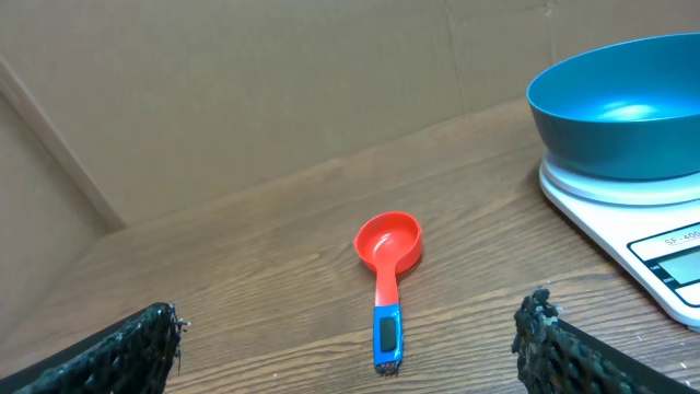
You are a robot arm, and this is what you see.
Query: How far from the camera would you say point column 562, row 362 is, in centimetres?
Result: 7.7cm
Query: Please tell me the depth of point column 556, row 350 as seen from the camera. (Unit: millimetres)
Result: 80mm
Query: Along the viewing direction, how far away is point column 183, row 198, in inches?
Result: 25.5in
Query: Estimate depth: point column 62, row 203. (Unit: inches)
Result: 24.2in
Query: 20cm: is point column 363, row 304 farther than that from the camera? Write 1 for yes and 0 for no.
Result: 1
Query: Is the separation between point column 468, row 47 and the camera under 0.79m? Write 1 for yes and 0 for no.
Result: 1
